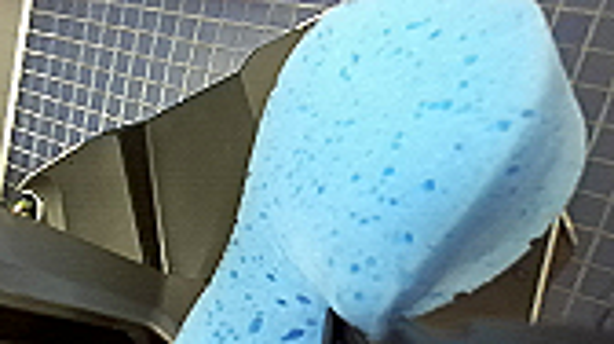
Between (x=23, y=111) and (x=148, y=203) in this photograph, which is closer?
(x=148, y=203)

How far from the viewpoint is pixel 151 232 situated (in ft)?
1.35

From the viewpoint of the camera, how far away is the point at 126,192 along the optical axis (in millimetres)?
409

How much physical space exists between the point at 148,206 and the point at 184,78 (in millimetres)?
390

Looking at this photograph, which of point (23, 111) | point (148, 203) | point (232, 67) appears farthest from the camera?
point (23, 111)

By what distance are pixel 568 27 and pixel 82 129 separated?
3.357 ft

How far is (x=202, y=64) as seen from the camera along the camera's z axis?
69.6 centimetres

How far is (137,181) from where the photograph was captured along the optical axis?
0.42 metres

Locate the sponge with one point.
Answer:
(411, 166)

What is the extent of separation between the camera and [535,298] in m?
0.24

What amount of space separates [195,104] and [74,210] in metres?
0.22

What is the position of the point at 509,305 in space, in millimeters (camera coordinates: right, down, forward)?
(166, 103, 250)

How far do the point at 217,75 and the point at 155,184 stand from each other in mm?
339

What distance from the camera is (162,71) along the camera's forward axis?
72.6 cm

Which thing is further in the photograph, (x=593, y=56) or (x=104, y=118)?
(x=104, y=118)

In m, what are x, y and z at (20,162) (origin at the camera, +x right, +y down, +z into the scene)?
(-0.760, -0.033, 0.864)

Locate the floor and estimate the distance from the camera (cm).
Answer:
(111,60), 76.5 cm

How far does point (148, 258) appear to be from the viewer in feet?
1.30

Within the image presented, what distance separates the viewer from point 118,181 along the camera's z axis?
0.42m
